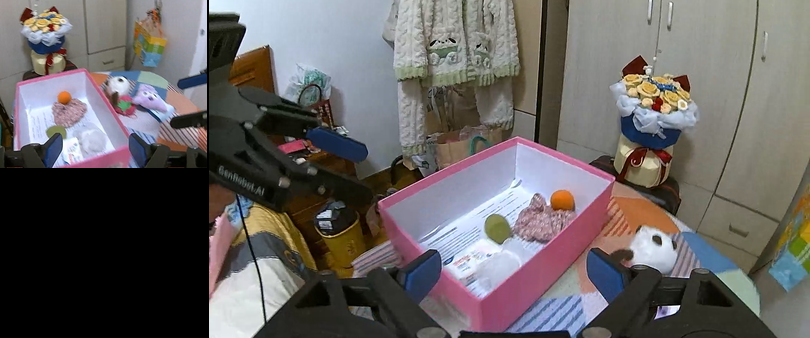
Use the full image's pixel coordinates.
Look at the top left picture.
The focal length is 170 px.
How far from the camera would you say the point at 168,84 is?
25.16 inches

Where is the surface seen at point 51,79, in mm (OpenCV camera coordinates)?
(-146, -13, 459)

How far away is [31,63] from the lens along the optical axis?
40.82 inches

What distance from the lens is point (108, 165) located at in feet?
0.900

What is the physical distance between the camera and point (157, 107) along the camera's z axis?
46.5 centimetres

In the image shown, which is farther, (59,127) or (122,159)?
(59,127)

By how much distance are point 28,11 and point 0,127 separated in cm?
80.9

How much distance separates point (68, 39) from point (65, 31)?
0.972 feet

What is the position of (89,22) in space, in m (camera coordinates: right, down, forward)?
(-0.094, -0.430, 1.112)

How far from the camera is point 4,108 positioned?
3.546ft

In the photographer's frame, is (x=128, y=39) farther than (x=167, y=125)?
Yes

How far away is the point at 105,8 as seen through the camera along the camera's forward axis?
1.115 meters

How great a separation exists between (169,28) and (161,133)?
69.3 centimetres

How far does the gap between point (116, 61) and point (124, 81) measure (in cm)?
90.6

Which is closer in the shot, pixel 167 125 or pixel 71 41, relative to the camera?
pixel 167 125

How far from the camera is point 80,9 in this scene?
1031mm

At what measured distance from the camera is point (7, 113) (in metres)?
1.124
